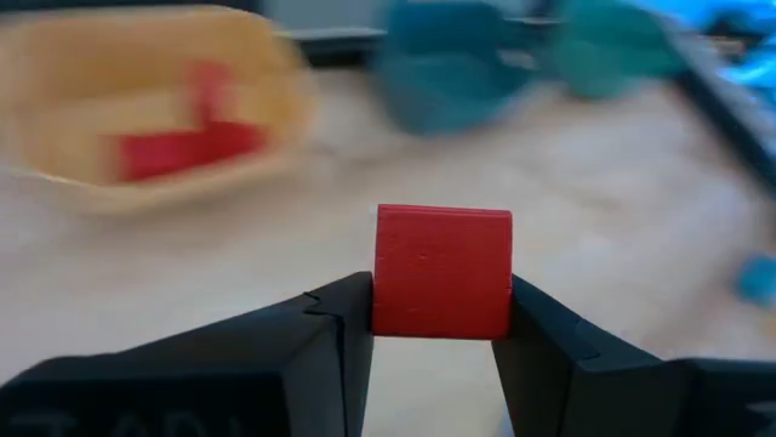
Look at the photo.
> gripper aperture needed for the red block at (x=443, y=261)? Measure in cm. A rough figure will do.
3 cm.
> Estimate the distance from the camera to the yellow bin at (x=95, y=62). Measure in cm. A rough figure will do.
24 cm.
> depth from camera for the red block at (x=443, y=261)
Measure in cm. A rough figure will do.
9 cm.
